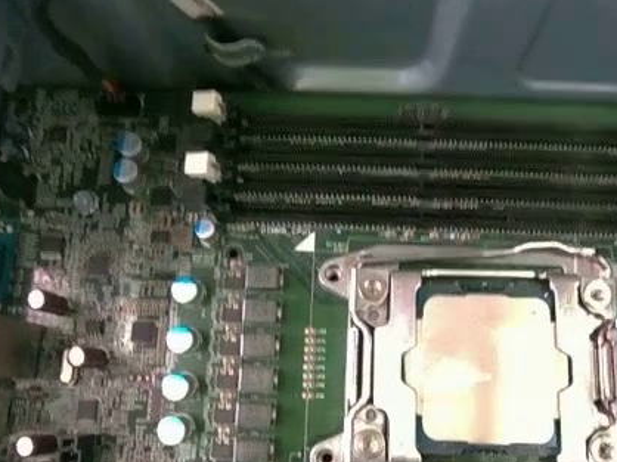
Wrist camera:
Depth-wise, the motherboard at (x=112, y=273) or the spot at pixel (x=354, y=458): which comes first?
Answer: spot at pixel (x=354, y=458)
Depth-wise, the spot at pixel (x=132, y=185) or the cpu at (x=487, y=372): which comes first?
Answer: cpu at (x=487, y=372)
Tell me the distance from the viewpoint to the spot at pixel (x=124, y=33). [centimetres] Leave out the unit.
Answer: 17.9
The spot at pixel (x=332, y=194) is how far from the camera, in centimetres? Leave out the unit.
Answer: 19.2
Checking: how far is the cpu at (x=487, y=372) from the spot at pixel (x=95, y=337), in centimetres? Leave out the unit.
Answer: 12.0
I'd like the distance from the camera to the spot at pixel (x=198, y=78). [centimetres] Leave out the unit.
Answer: 20.2
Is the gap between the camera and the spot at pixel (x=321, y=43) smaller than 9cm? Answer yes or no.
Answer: No.
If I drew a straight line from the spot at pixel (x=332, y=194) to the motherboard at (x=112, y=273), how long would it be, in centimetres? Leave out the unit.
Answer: 7.4
